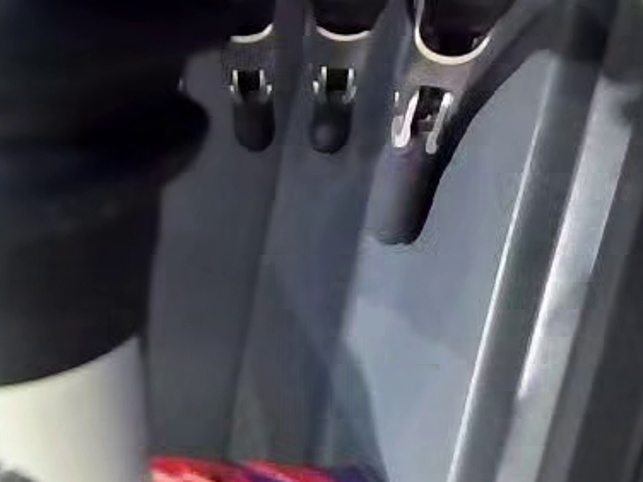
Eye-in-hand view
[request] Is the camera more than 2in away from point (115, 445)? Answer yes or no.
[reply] yes
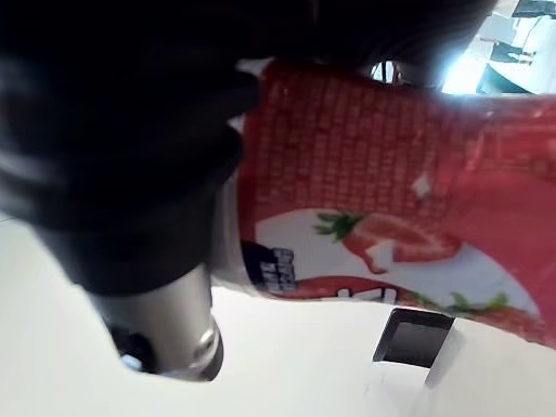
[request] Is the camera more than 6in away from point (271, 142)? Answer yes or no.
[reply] no
